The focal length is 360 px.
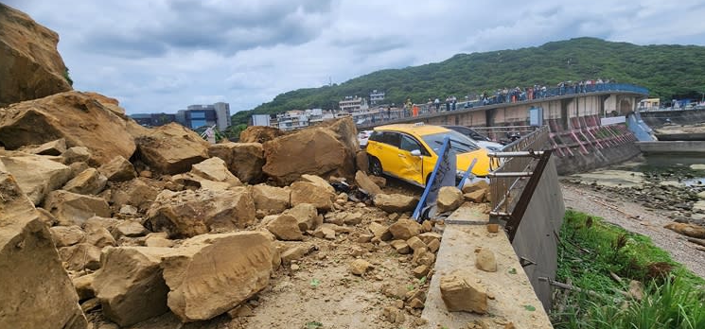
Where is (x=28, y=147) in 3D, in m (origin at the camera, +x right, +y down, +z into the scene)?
(-5.38, -0.29, 6.01)

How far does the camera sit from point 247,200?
5.13 m

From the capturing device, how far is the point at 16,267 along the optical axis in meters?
2.01

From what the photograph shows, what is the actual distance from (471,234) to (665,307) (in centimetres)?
192

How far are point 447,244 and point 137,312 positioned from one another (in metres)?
3.11

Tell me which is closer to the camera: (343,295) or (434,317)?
(434,317)

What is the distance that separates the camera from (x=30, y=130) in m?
6.12

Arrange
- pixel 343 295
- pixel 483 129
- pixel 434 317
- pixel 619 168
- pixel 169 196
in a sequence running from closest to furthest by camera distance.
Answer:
1. pixel 434 317
2. pixel 343 295
3. pixel 169 196
4. pixel 483 129
5. pixel 619 168

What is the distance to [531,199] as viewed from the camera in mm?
5619

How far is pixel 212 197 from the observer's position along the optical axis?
190 inches

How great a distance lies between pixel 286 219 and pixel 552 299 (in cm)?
405

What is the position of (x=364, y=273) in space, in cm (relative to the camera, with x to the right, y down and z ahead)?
(13, 117, 385)

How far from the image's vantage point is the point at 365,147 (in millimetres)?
10112

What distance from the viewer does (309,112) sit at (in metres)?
59.6

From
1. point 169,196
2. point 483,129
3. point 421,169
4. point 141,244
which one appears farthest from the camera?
point 483,129

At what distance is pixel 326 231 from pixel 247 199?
1.24 meters

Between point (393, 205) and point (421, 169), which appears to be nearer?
point (393, 205)

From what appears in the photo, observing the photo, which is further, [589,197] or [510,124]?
[510,124]

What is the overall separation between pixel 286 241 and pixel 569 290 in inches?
163

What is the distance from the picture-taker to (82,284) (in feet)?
10.3

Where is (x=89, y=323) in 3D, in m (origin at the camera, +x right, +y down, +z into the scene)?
(-2.05, 1.24, 2.81)

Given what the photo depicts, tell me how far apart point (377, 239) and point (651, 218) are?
1437cm

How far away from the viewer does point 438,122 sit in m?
31.4
